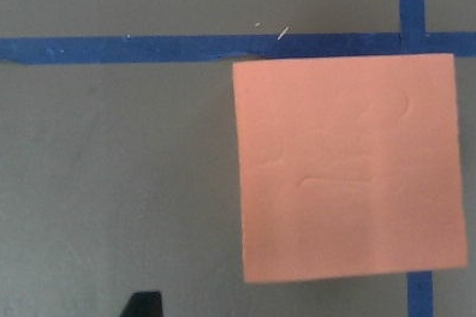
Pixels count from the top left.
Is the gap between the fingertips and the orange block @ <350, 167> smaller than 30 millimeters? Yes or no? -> no
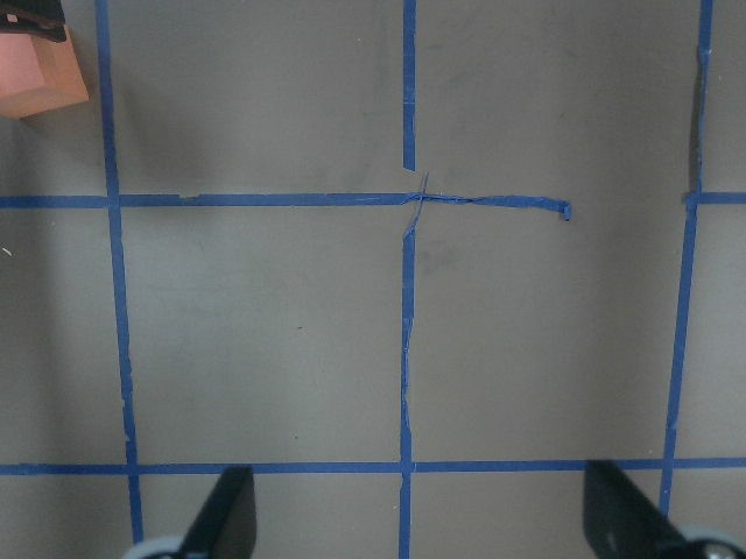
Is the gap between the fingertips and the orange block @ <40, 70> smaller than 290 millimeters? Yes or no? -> no
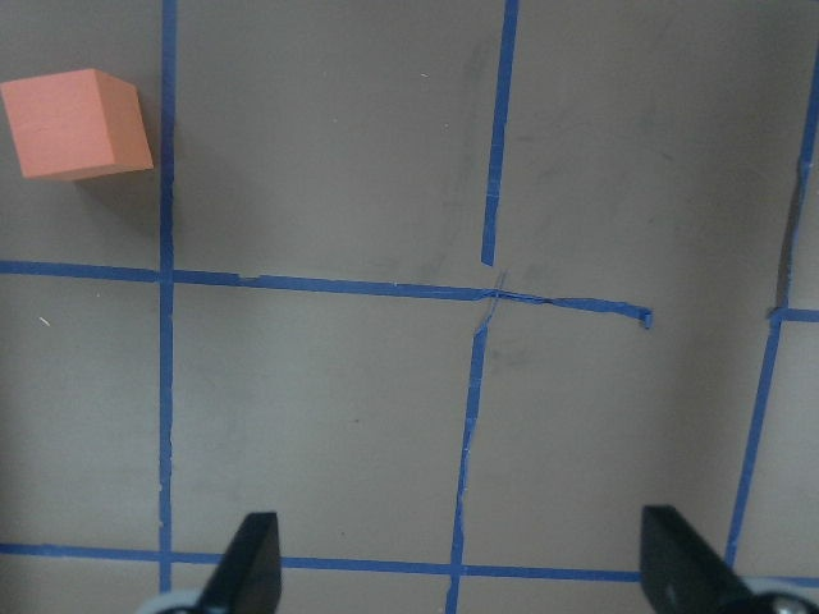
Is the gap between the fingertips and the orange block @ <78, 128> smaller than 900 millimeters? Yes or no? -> yes
